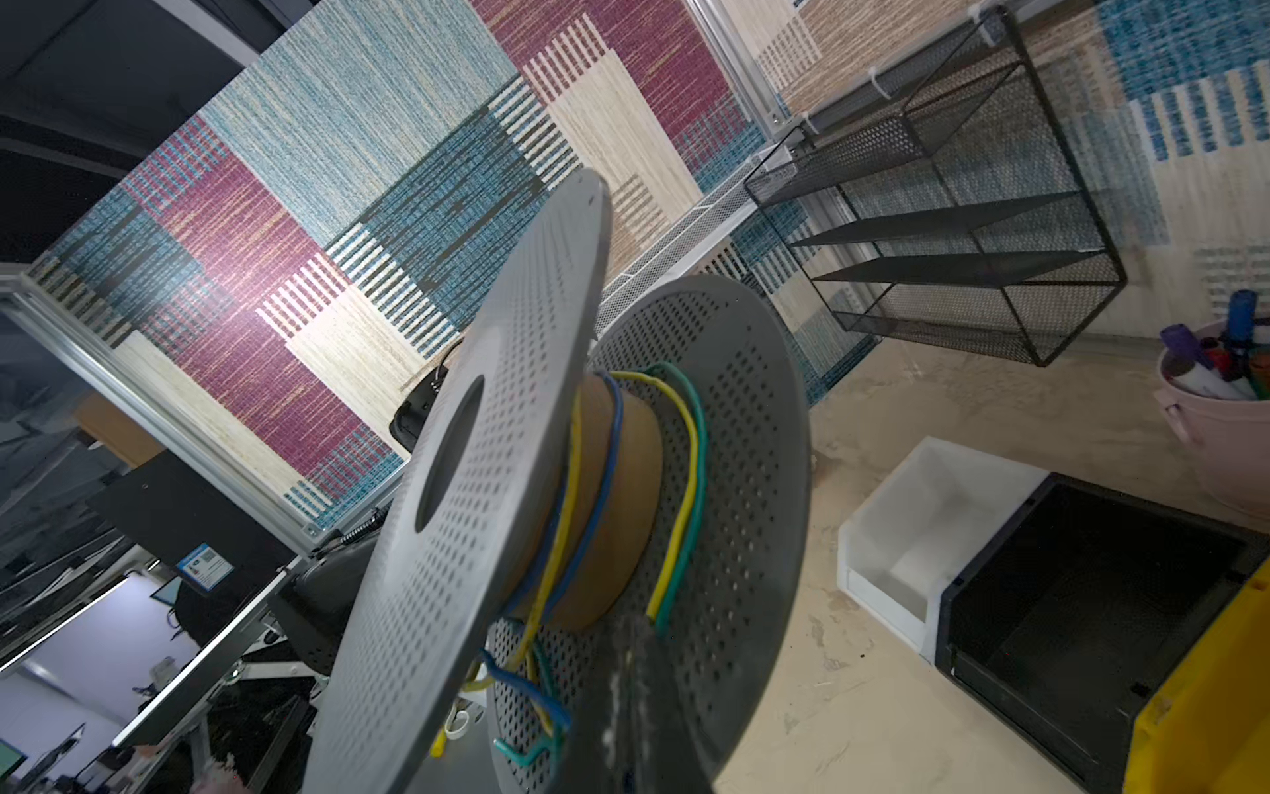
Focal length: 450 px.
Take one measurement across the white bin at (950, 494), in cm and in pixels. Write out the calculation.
Actual size ≈ 18.5 cm
Edge pixels: (874, 616), (975, 449)
Size in pixels = sqrt((975 - 874)^2 + (616 - 449)^2) = 195 px
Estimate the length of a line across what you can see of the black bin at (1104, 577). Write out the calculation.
Actual size ≈ 18.1 cm
Edge pixels: (1010, 725), (1151, 502)
Size in pixels = sqrt((1151 - 1010)^2 + (725 - 502)^2) = 264 px
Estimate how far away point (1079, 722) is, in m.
0.324
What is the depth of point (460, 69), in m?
0.674
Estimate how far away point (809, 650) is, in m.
0.498
